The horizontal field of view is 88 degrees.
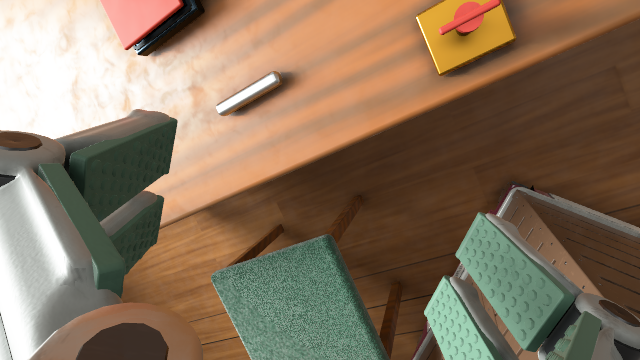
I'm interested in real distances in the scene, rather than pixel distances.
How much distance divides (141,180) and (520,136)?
1196 mm

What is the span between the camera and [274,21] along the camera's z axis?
48.0 centimetres

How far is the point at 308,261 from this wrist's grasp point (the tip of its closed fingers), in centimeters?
80.4

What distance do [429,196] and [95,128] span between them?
1.21m

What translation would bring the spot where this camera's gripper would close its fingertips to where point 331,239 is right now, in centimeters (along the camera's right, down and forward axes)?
(3.2, 14.1, 76.2)

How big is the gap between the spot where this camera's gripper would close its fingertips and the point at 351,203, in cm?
107.6

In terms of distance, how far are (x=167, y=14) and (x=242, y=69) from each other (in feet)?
0.41

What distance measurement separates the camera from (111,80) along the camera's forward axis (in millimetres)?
602

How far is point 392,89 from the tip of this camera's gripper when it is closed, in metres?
0.36

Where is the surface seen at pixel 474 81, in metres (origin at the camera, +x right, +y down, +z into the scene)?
(0.193, -0.123, 0.417)

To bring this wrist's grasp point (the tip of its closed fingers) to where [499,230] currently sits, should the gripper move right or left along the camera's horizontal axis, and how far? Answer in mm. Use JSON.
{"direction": "right", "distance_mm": 62}

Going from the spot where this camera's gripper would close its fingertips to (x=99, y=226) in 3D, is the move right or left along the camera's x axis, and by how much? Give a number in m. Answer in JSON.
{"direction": "left", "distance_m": 0.033}

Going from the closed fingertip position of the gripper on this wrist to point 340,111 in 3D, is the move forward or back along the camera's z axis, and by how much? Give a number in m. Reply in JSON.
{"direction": "forward", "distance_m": 0.353}

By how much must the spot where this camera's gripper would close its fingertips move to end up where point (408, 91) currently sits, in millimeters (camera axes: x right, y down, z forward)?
(120, -135, 317)

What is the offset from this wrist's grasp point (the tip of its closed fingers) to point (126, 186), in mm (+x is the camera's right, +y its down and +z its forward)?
(-50, -16, -38)

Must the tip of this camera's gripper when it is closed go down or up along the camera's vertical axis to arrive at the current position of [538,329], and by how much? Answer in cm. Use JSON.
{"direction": "down", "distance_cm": 2.1}

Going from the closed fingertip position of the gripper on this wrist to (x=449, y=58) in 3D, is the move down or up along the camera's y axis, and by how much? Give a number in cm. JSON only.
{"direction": "up", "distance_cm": 16.4}

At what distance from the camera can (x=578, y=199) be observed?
3.464 feet

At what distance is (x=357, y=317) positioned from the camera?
89.9 cm

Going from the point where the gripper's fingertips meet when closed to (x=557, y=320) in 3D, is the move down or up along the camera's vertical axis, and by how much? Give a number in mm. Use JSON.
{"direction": "down", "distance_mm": 19}
